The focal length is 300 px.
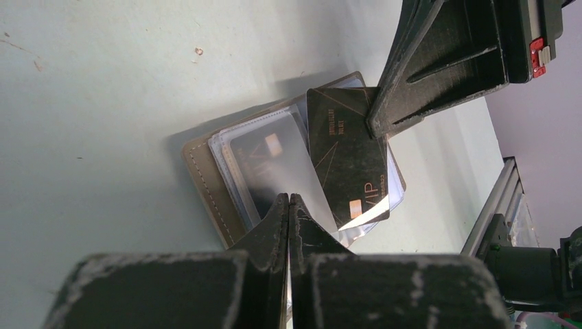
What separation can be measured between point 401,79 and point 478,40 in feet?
0.16

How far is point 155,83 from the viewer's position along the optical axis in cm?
13.0

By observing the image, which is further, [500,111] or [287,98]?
[500,111]

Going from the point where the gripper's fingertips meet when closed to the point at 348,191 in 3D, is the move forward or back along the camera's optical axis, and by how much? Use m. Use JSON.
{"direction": "forward", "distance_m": 0.029}

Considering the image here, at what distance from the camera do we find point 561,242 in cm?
33.4

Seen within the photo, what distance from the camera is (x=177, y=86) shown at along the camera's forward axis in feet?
0.45

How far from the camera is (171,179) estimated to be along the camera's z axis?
5.03 inches

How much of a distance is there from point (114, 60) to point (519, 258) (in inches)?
16.71

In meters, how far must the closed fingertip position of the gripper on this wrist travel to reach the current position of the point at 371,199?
0.06

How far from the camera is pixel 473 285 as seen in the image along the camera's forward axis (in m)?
0.03

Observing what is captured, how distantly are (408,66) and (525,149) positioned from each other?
0.55m

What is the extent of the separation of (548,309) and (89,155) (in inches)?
17.02

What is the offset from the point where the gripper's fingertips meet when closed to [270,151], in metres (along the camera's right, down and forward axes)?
(-0.010, -0.025, 0.004)

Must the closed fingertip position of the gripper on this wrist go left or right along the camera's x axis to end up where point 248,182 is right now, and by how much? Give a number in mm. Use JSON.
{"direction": "left", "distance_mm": 19}

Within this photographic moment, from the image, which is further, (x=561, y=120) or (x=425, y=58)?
(x=561, y=120)

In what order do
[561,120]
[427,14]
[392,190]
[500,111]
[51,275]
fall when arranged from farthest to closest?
[500,111] > [561,120] > [392,190] > [427,14] > [51,275]

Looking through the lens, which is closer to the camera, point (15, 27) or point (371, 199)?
point (15, 27)

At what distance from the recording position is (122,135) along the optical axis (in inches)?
4.63

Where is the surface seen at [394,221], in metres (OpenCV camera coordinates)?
(0.086, 0.046, 0.245)

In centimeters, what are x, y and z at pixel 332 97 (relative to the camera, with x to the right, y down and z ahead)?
(2.4, -4.0, 17.5)

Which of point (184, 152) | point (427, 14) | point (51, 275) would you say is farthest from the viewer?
point (427, 14)

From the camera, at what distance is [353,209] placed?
0.589ft

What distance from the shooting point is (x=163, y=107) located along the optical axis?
13.1cm

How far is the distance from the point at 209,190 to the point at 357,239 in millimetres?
121

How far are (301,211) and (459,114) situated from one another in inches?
14.88

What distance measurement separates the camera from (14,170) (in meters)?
0.10

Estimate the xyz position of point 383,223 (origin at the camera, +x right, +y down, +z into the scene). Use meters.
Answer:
(0.073, 0.046, 0.234)
